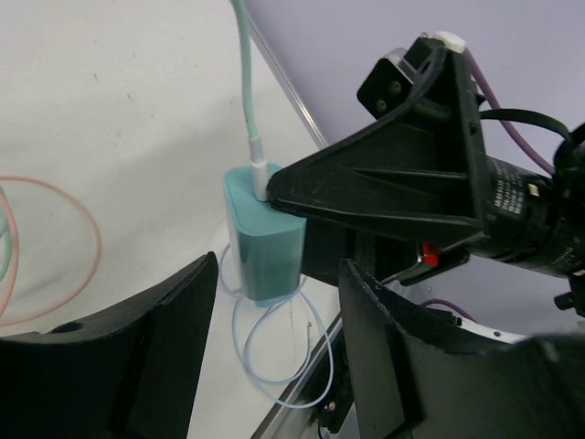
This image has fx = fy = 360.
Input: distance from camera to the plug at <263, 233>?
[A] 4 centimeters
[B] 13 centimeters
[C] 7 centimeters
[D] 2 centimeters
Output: B
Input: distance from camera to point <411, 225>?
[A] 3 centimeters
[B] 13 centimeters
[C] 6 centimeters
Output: B
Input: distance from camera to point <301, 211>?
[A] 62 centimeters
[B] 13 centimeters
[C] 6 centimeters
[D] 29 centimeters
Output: B
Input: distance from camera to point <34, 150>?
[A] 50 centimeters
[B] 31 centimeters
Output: B
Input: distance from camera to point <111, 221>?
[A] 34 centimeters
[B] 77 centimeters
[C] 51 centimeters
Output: A
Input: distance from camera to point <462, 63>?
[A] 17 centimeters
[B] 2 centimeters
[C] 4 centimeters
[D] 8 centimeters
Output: A
